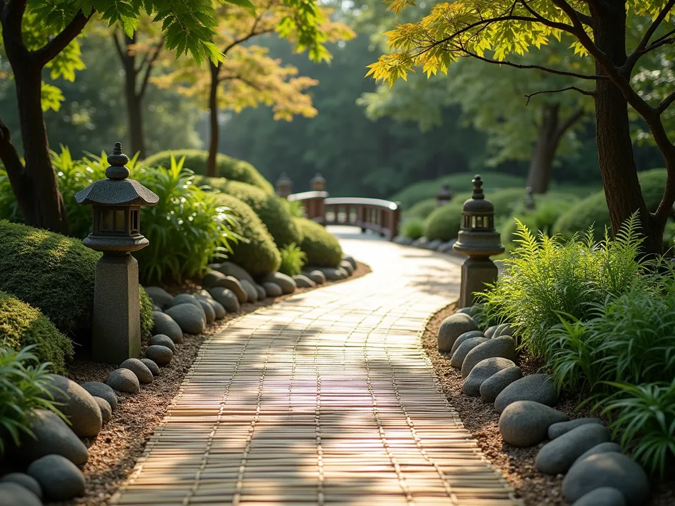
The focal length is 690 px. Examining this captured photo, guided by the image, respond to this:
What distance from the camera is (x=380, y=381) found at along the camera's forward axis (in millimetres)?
5133

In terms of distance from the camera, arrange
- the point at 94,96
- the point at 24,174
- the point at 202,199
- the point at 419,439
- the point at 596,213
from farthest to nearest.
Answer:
the point at 94,96
the point at 596,213
the point at 202,199
the point at 24,174
the point at 419,439

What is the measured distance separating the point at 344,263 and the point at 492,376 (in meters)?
6.66

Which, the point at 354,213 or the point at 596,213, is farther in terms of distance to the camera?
the point at 354,213

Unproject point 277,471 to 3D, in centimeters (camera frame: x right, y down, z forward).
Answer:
(-31, 111, 354)

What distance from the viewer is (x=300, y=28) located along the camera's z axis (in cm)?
934

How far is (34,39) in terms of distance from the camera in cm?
809

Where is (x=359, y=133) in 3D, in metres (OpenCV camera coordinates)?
(1.22, -6.60, 38.28)

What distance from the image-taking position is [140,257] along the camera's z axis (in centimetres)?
725

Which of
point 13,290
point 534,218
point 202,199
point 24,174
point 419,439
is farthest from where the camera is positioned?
point 534,218

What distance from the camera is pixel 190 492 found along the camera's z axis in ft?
10.7

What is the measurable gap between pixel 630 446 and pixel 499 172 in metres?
34.5

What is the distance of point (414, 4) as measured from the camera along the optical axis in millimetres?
5359

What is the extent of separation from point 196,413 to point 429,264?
8186mm

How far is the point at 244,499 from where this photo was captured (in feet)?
10.5

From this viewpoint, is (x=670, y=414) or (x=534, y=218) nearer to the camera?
(x=670, y=414)

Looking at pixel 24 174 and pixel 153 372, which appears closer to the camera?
pixel 153 372

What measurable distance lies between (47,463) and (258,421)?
134 cm

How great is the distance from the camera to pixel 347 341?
6324 mm

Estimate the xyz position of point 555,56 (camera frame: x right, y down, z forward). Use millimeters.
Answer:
(4904, -4429, 15617)

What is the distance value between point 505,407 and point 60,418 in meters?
2.58

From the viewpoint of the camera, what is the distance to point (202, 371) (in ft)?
17.4

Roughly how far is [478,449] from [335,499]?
107 centimetres
